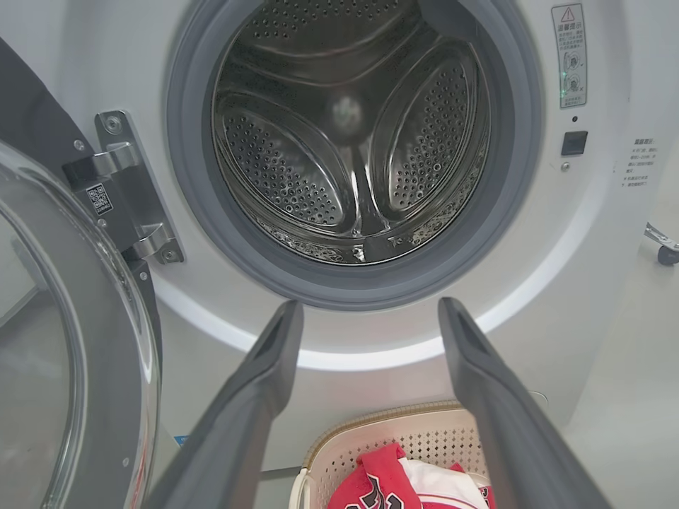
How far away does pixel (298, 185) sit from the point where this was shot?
The distance from the camera to pixel (298, 185) is 643 millimeters.
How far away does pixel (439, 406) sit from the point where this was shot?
The distance from the camera to pixel (439, 406) is 418 millimeters.
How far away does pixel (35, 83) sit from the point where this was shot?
The distance from the camera to pixel (35, 83) is 202 millimeters.
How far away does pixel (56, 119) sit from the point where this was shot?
The distance from the camera to pixel (56, 119) is 214 millimeters.
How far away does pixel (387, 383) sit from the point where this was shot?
The distance from the camera to pixel (387, 383) is 405 millimeters.
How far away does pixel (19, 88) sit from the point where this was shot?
The distance from the camera to pixel (19, 88) is 189 millimeters.
